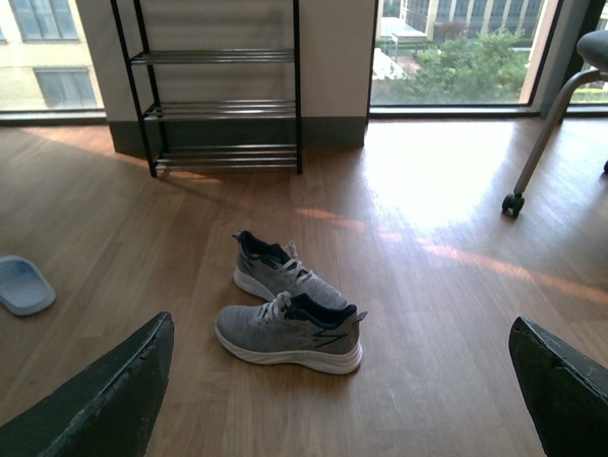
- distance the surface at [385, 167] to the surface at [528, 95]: 1.00 meters
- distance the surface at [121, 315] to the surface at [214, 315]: 0.18 meters
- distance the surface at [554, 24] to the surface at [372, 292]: 1.60 meters
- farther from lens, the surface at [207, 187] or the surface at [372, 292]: the surface at [207, 187]
